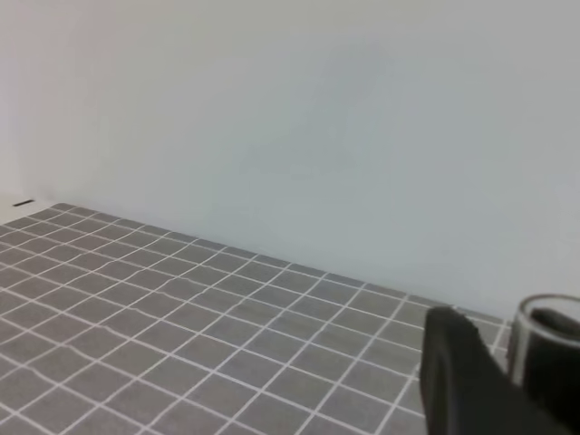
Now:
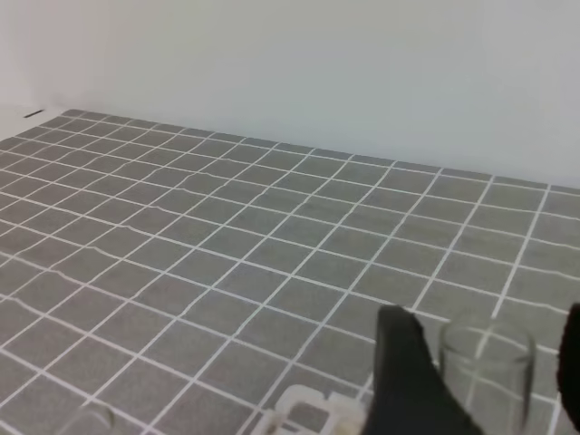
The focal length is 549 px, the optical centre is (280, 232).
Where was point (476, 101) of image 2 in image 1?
[439, 238]
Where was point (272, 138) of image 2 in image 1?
[251, 249]
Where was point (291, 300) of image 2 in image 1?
[258, 417]
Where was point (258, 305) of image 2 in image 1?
[226, 420]
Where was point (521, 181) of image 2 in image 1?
[478, 314]
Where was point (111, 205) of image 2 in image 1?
[91, 303]
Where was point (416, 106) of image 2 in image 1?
[386, 236]
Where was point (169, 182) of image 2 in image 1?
[150, 285]
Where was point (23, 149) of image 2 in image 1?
[9, 239]
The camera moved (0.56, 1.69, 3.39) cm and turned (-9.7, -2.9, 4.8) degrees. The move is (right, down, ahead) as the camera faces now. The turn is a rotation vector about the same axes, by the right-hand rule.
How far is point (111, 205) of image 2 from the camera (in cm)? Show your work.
Same point in image 1: (91, 303)
Lens distortion: small
Corrected for the turn = (91, 303) rotated by (9.7, 2.9, -4.8) degrees = (126, 223)
Disparity in y = 223 − 205 = 18 px
Pixels from centre = 223 − 232 = -9 px
Depth = (focal length × move down − pixels from centre × move ahead) / disparity = (549 × 1.69 − (-9) × 3.39) / 18 = (927.81 − (-30.51)) / 18 = 958.32 / 18 = 53.2 cm
